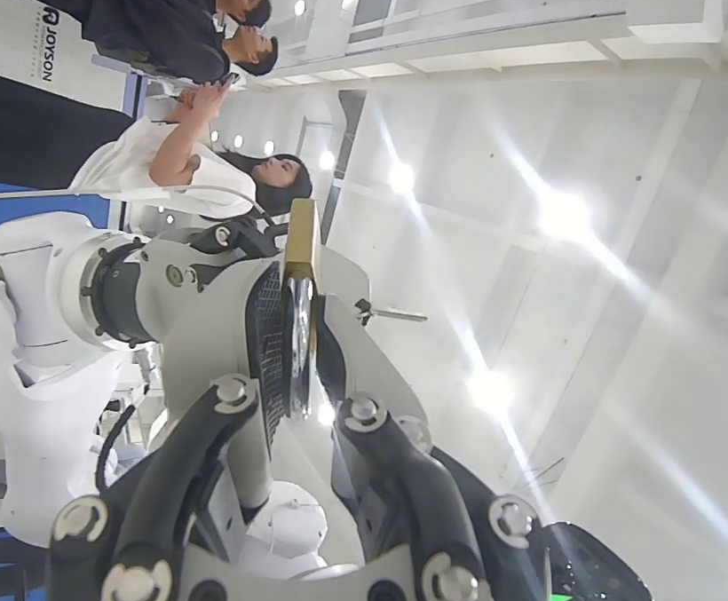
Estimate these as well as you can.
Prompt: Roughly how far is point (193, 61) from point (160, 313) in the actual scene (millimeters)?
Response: They're about 1811 millimeters apart.

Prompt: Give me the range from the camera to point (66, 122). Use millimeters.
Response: I'd estimate 1077 millimeters.

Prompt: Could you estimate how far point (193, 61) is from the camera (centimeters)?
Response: Estimated at 163.1 centimeters.

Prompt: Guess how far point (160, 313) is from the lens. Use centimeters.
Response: 21.6 centimeters.

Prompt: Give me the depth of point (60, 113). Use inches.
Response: Roughly 42.2 inches from the viewpoint.

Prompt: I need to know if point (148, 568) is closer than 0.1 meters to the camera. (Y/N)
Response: Y

